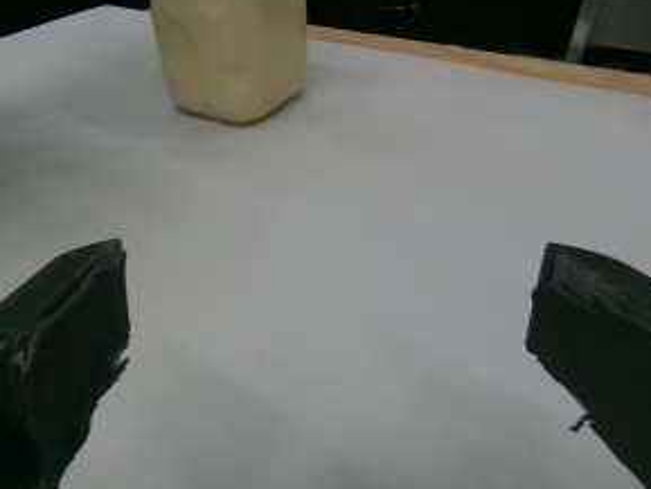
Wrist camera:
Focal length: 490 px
How far do you reckon the cup seen at [230, 39] is from the spot at pixel [366, 143]?

A straight line from the cup seen at [230, 39] to the spot at pixel [366, 143] would be 10.2 cm long.

How far do you reckon the spot at pixel [48, 307] is from the spot at pixel [244, 55]?

A straight line from the spot at pixel [48, 307] to the spot at pixel [244, 55] would be 25.5 cm long.

How far do you reckon the spot at pixel [379, 422] is from the spot at pixel [638, 12]?

A straight line from the spot at pixel [379, 422] to the spot at pixel [638, 12] would be 164.6 cm long.

How far do you reckon the spot at pixel [339, 77] is from the spot at pixel [93, 235]?

A straight line from the spot at pixel [339, 77] to the spot at pixel [93, 235] would be 23.4 cm long.

Depth of the spot at pixel [339, 77] from the viewer?

The picture puts the spot at pixel [339, 77] at a depth of 38.7 cm.

Compute the depth of the spot at pixel [638, 12] in camera coordinates.

Judging by eye, the spot at pixel [638, 12] is 140.6 cm from the camera.

